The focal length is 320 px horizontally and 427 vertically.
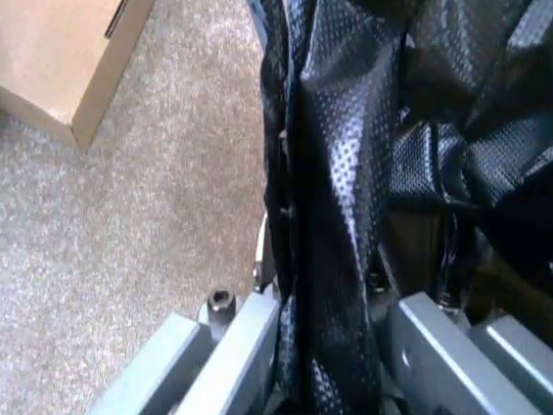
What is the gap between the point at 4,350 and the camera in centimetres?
25.5

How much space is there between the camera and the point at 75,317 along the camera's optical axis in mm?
276

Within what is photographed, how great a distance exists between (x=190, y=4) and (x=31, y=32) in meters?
0.166

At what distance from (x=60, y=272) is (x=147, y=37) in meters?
0.196

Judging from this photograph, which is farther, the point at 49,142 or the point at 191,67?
the point at 191,67

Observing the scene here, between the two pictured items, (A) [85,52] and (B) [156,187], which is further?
(B) [156,187]

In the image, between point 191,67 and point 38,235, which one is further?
point 191,67

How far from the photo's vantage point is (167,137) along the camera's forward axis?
1.086ft

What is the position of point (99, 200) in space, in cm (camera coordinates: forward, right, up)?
(29.6, -16.4, 0.5)

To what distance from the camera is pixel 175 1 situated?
0.358 meters

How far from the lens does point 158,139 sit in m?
0.326

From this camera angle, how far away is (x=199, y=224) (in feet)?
1.084

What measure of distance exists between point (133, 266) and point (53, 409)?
0.103 meters

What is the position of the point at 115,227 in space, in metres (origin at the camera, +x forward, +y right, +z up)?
(0.299, -0.150, -0.014)

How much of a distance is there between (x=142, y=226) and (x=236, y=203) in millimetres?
97

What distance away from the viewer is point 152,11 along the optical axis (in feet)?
1.137

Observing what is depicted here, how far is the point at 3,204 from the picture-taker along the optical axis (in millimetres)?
267

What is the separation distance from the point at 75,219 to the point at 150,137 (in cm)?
8.9

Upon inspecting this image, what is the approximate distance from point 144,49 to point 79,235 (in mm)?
158

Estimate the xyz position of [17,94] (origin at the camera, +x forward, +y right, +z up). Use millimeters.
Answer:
(238, -194, 63)

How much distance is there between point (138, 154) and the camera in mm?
316
